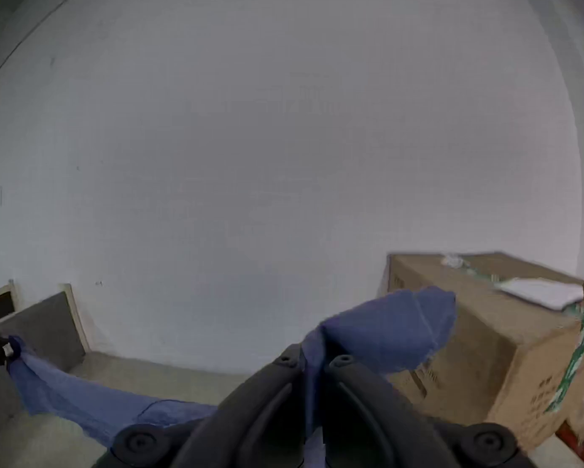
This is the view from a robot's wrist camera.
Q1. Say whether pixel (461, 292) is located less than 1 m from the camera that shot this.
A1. yes

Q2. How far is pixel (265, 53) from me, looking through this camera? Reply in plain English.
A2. Seen from the camera, pixel (265, 53) lies at a depth of 0.734 m.

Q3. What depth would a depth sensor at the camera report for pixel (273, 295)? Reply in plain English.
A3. Pixel (273, 295) has a depth from the camera of 0.838 m.

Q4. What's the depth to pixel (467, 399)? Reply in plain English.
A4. The camera sees pixel (467, 399) at a depth of 0.285 m.

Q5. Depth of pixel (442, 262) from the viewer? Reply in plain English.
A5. In camera coordinates, pixel (442, 262) has a depth of 0.674 m.

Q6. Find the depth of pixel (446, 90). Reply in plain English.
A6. The scene depth at pixel (446, 90) is 0.700 m.

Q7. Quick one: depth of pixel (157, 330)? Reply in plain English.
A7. Relative to the camera, pixel (157, 330) sits at a depth of 0.883 m.

